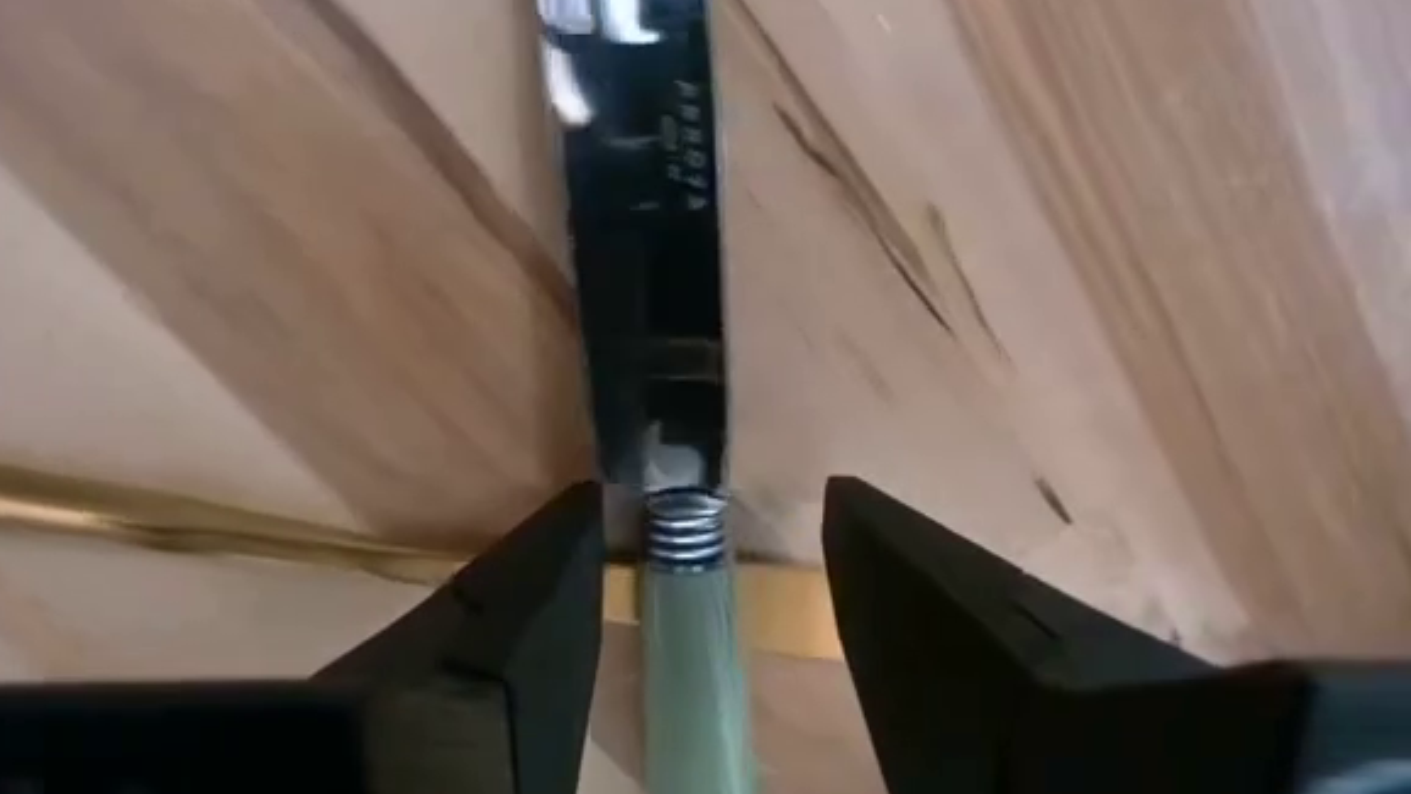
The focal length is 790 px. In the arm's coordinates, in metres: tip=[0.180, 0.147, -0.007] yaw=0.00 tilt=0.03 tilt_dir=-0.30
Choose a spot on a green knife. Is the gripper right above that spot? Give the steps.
Green knife: at (679, 648)
Where the gripper would land: (721, 512)
Offset right in the picture ~ -0.005 m
Offset up in the picture ~ -0.021 m
Picture right, in the arm's axes = (cos(yaw), sin(yaw)) = (cos(0.00), sin(0.00)) = (1.000, 0.000)
Picture up, in the arm's axes = (-sin(yaw), cos(yaw)) = (0.000, 1.000)
Move = offset right * picture right + offset up * picture up = -0.005 * (1.000, 0.000) + (-0.021) * (0.000, 1.000) = (-0.005, -0.021) m
Target = tip + move = (0.180, 0.147) + (-0.005, -0.021) = (0.175, 0.126) m
Length of the move = sqrt((-0.005)**2 + (-0.021)**2) = 0.022 m
Lined up (within 0.02 m)? 0.022 >= 0.02, so no
